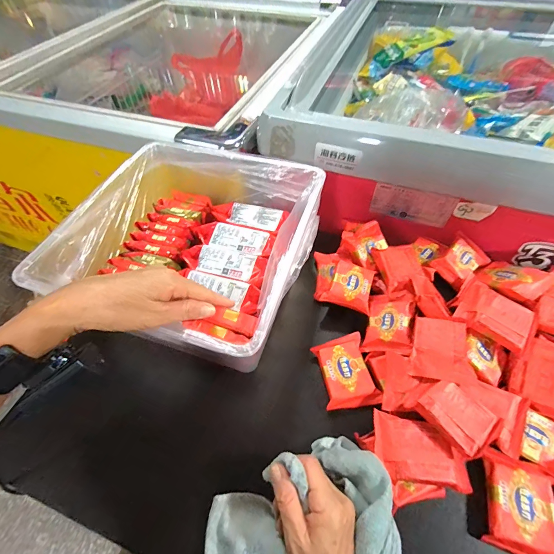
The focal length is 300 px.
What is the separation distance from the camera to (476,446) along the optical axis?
301 millimetres

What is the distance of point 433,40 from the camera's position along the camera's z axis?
77.4cm

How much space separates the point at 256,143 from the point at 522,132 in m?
0.504

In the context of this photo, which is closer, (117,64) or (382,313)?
(382,313)

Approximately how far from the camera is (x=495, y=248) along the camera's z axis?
0.493 meters

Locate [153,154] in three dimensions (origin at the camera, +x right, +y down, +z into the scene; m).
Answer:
(-0.204, -0.201, 0.487)

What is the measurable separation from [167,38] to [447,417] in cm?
214.9

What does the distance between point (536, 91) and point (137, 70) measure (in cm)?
125.0

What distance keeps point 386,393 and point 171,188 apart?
0.473 m

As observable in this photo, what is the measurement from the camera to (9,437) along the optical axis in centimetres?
34.5

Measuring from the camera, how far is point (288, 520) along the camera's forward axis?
0.263 meters

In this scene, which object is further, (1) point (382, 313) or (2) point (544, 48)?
(2) point (544, 48)

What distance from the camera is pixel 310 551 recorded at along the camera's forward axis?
9.68 inches

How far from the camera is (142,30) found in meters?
1.117

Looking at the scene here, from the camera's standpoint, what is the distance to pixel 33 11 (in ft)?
5.372

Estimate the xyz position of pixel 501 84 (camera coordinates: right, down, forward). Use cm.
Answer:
(54.6, -46.7, 71.9)

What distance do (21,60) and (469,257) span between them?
3.574 feet

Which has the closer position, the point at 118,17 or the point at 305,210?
the point at 305,210

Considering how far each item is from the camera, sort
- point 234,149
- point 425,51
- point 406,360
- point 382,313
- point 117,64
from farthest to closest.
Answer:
point 117,64, point 425,51, point 234,149, point 382,313, point 406,360

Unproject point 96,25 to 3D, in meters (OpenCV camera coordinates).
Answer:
(-0.533, -0.745, 0.876)

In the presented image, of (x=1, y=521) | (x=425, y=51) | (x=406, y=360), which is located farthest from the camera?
(x=1, y=521)

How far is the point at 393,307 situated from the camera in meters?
0.419

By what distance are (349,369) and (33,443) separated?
0.391 meters
